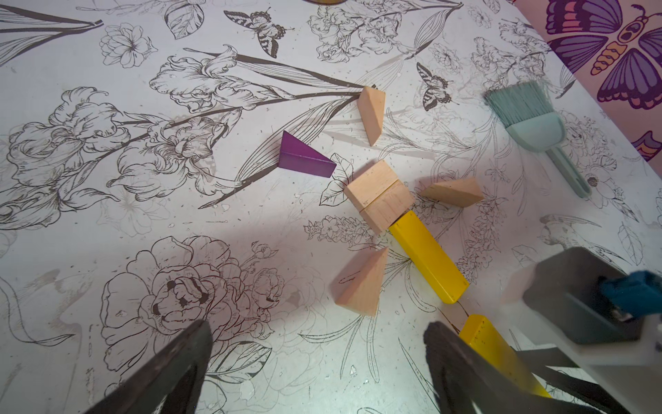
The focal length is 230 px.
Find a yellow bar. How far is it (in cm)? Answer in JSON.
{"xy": [433, 262], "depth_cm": 23.8}
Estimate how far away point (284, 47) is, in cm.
32.0
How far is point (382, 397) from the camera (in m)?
0.199
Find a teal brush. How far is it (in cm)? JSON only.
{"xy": [520, 105], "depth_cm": 37.7}
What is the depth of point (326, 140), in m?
0.280
